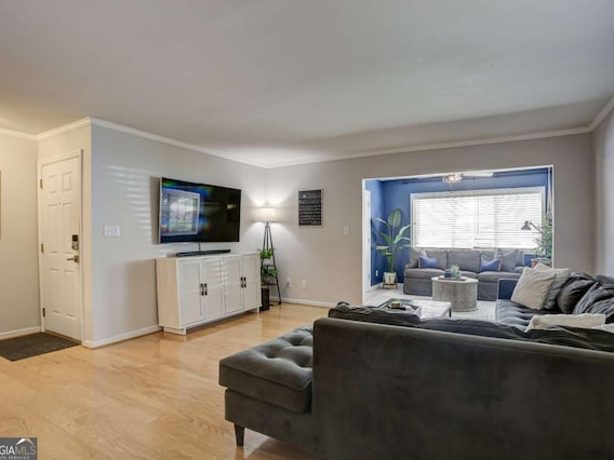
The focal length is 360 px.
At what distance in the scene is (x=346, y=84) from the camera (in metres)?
2.87

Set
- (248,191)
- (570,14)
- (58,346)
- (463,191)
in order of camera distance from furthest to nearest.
(463,191), (248,191), (58,346), (570,14)

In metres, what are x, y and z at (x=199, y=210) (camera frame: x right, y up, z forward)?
(-1.44, 0.27, 4.81)

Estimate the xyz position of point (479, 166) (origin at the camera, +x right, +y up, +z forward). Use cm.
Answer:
(225, 82, 459)

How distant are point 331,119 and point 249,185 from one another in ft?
8.08

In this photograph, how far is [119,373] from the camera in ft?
10.1

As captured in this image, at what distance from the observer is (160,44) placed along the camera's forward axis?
7.40 ft

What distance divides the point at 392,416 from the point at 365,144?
12.7 feet

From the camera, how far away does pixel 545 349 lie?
1279 millimetres

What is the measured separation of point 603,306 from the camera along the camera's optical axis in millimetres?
2149

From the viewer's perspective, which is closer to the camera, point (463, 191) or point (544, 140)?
point (544, 140)

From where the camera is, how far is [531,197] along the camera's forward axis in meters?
6.84

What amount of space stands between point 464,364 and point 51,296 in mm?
4643

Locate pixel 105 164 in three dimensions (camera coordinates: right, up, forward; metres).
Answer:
(-2.16, 0.70, 3.88)

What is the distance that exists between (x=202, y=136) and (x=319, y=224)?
2.25 m

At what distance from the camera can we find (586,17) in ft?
6.37

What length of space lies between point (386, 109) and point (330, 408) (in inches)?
109

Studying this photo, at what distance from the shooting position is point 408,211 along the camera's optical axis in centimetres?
793

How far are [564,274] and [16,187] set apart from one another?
594 cm

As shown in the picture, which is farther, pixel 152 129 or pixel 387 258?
pixel 387 258

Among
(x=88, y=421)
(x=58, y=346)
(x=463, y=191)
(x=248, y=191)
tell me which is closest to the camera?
(x=88, y=421)

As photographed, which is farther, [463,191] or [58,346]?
[463,191]

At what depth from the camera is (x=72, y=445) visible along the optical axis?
204 cm
